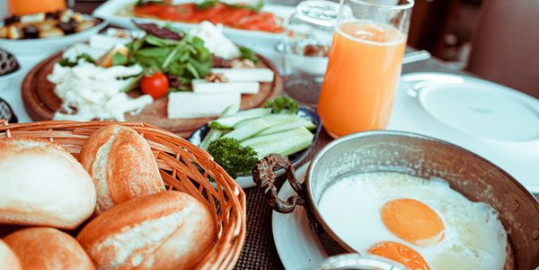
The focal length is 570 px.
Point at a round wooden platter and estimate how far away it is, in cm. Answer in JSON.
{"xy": [151, 113], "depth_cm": 66.4}
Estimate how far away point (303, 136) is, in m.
0.577
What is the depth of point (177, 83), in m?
0.718
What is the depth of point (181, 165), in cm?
48.3
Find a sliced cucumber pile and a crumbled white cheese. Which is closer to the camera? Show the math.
Sliced cucumber pile: at (262, 130), depth ≈ 59.2 cm
Crumbled white cheese: at (95, 92), depth ≈ 65.2 cm
Compare the depths: 59.2 < 65.2
Closer to the camera: sliced cucumber pile
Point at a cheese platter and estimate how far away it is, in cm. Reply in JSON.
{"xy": [147, 108], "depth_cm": 67.3}
